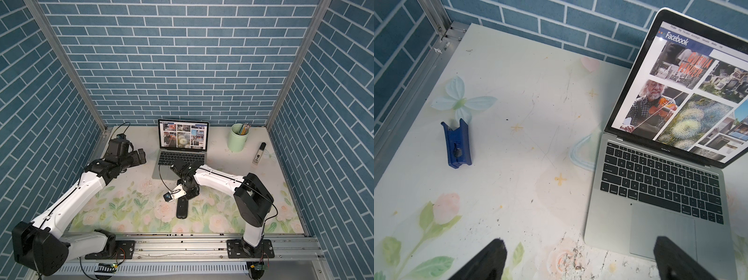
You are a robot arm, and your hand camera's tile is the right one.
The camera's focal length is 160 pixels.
[request] I need the approach-axis distance from the fingertips to the blue clip located at (x=457, y=143). Measure in cm.
[reply] 19.1
[request] Forward gap along the gripper's pointing direction between gripper tips and the trackpad located at (x=662, y=226), in cm?
[reply] 14.9
[request] left or right of the gripper, the blue clip located at (x=457, y=143)?
[reply] left
